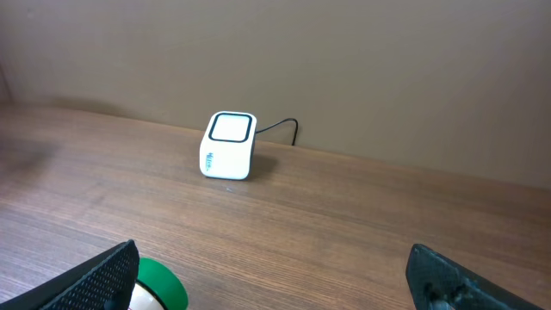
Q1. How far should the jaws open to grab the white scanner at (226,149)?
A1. 0.092 meters

